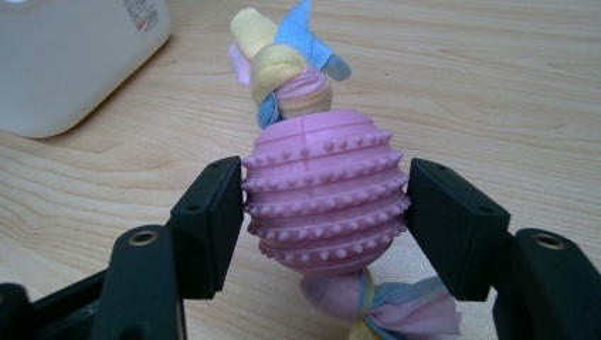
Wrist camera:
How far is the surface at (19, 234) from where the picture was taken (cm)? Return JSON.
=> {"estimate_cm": 19.0}
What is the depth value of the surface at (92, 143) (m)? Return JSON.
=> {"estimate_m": 0.228}
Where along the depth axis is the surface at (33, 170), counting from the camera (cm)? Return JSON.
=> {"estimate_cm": 22.0}
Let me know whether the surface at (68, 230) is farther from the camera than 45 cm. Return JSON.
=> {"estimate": false}
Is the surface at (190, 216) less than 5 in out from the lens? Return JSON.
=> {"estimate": true}
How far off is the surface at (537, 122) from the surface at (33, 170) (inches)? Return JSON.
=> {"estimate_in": 13.6}
